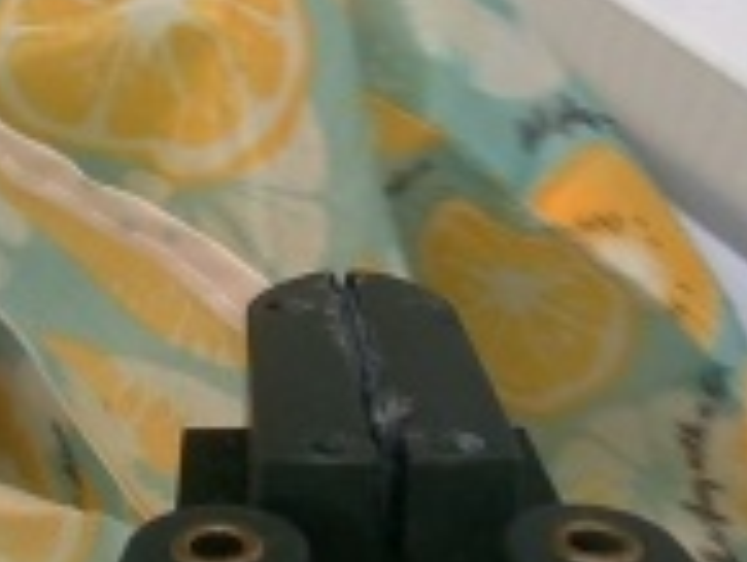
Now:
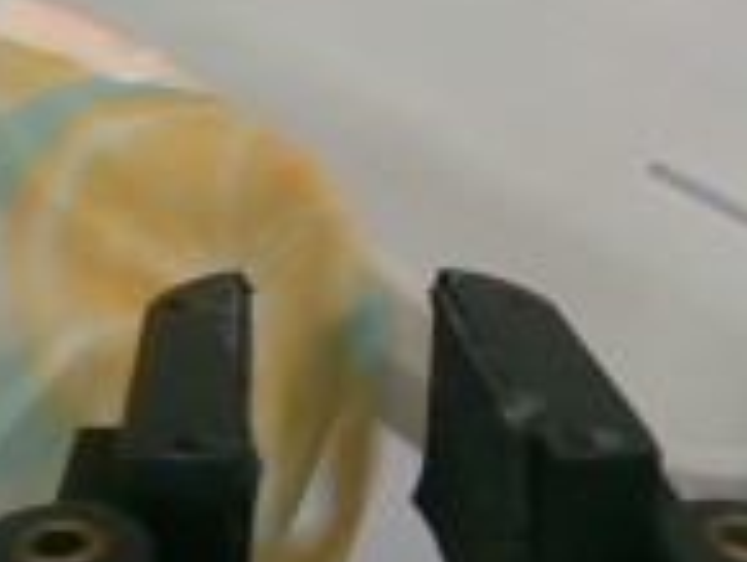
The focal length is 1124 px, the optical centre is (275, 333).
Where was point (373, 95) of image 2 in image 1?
out of view
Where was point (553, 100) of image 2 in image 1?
out of view
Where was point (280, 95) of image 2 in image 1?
out of view
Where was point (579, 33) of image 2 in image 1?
out of view
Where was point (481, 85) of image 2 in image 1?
out of view
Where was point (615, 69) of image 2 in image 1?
out of view
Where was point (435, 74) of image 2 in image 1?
out of view
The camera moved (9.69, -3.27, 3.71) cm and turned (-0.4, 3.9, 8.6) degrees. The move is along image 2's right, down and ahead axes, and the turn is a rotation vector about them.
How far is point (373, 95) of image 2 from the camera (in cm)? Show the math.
In image 1: out of view, so can't triangulate
Depth ≈ 25.9 cm
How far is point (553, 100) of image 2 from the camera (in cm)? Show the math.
In image 1: out of view, so can't triangulate
Depth ≈ 25.1 cm
